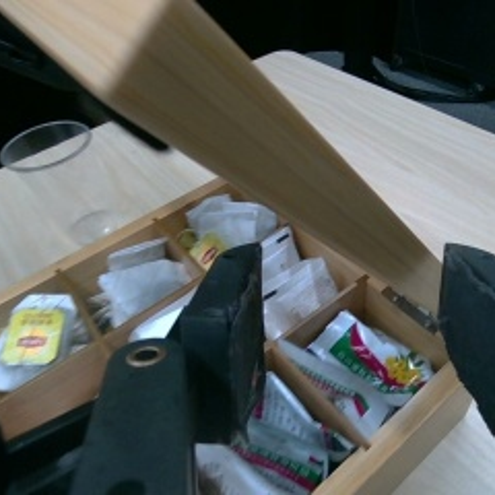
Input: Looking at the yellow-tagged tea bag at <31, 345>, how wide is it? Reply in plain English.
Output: Close to 1.1 inches.
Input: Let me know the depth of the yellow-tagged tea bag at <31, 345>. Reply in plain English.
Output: Estimated at 9.9 inches.
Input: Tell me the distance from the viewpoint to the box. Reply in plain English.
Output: It's about 9.7 inches away.
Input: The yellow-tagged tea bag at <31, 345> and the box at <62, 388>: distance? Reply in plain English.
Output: Somewhere around 1.2 inches.
